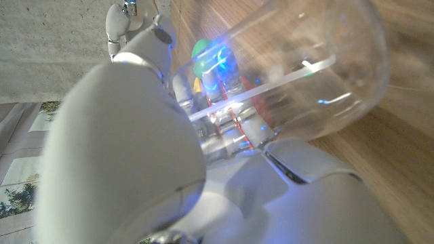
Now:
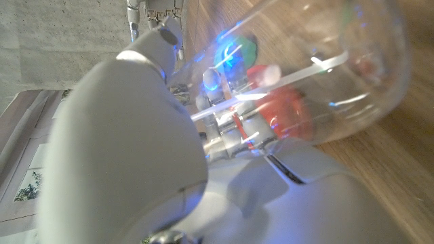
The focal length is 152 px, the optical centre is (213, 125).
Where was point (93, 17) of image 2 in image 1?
[76, 30]
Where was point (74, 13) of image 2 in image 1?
[55, 25]
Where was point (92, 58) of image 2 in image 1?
[74, 69]
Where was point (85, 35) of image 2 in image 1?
[67, 47]
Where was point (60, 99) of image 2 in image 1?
[37, 112]
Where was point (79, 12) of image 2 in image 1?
[61, 24]
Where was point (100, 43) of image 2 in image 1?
[83, 55]
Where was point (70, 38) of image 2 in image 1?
[51, 50]
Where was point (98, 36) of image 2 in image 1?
[80, 48]
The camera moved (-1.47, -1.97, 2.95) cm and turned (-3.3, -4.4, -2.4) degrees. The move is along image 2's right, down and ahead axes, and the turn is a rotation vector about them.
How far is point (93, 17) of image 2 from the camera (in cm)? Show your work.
Same point in image 1: (76, 30)
Lens distortion: small, but non-square pixels can throw off triangulation
Estimated depth ~ 73.5 cm
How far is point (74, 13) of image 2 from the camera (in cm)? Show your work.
Same point in image 1: (55, 25)
Lens distortion: small, but non-square pixels can throw off triangulation
Estimated depth ~ 70.2 cm
